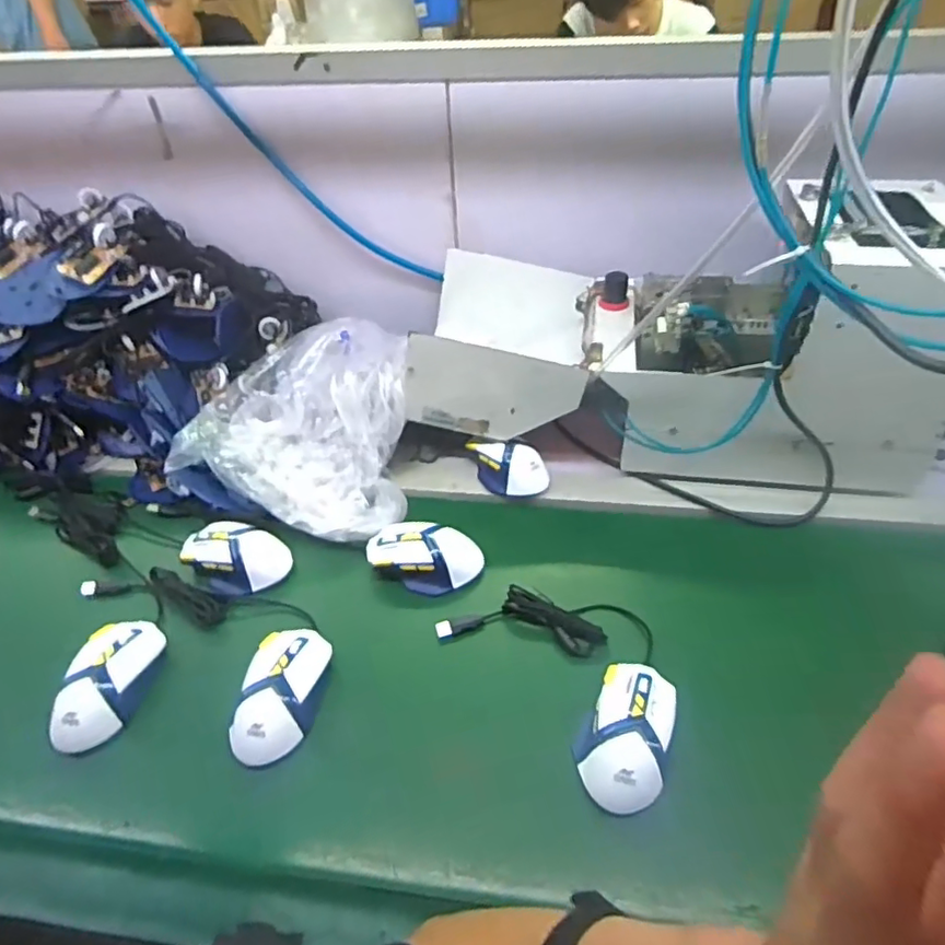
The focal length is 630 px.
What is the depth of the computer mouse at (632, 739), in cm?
52.5
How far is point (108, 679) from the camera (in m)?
0.569
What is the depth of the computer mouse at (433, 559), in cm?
66.7
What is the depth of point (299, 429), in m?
0.703
